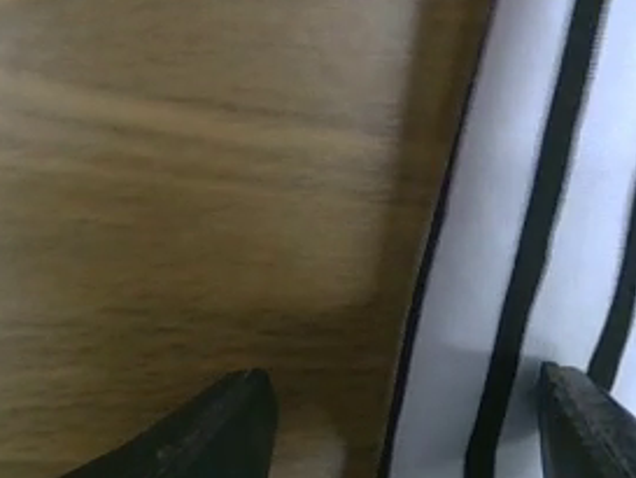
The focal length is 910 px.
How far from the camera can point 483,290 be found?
0.434 ft

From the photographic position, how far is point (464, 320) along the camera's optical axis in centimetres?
13.3

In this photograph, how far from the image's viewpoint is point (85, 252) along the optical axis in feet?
0.469

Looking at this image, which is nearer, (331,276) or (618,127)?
(618,127)

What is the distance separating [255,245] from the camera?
148 millimetres

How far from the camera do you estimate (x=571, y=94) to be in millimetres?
127

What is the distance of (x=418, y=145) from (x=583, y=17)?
1.40 inches

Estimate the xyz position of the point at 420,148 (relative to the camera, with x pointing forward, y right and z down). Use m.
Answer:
(0.149, 0.017, -0.015)

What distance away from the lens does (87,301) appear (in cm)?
14.5

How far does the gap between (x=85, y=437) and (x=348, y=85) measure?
0.229ft

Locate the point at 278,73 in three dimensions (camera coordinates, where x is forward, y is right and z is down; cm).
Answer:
(14.2, -0.6, -2.5)

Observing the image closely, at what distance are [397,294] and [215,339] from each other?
3.1 centimetres

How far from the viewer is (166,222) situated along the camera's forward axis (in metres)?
0.144

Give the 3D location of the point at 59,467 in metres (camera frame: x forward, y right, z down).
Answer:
(0.150, -0.041, 0.037)

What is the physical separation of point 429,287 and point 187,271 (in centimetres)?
3.9

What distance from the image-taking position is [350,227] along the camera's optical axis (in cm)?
15.0

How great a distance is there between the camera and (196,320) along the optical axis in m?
0.149

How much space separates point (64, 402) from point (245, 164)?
47mm
